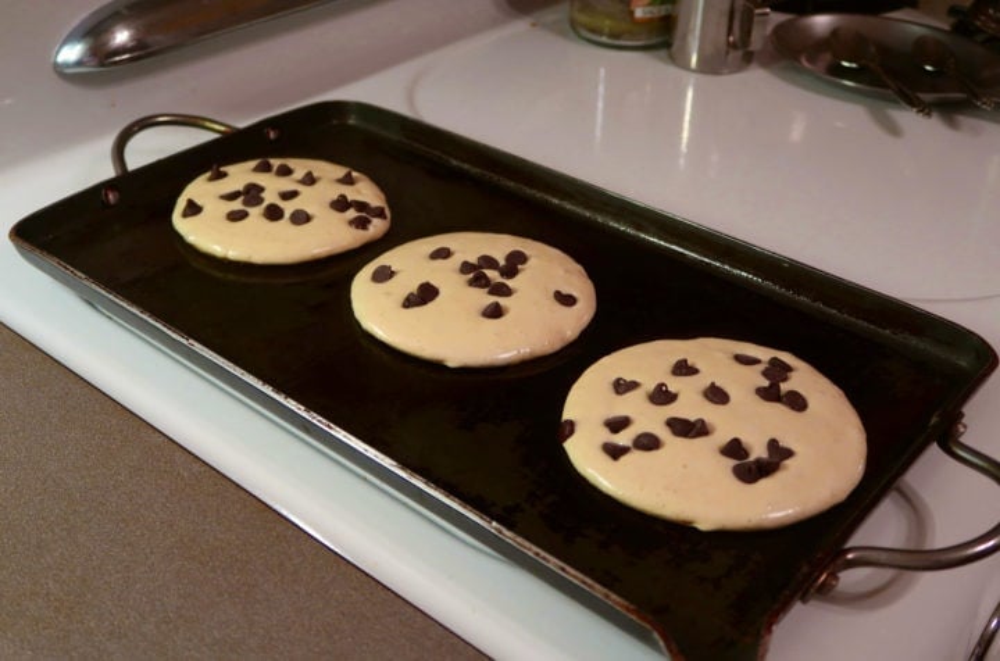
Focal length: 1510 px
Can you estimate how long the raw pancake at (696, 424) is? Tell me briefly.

Roughly 15.2 centimeters.

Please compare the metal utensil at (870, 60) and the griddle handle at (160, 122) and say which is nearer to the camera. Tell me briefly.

Should be the griddle handle.

